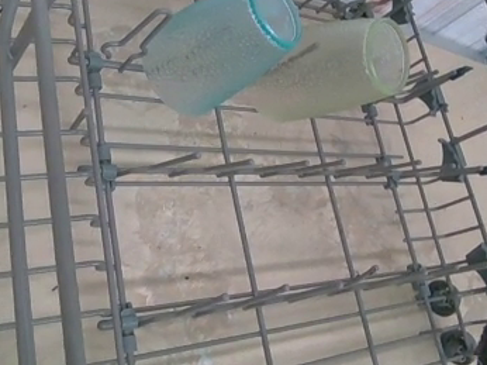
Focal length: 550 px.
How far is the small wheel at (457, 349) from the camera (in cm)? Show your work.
Actual size ≈ 3.3 cm
Edge pixels: (457, 329), (457, 364)
Apparent size = 364 - 329 = 35 px
Distance from the camera = focal length * actual size / apparent size = 550 * 3.3 / 35 = 51.9 cm
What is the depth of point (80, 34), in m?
0.414
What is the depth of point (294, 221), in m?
0.507
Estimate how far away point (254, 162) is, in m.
0.503
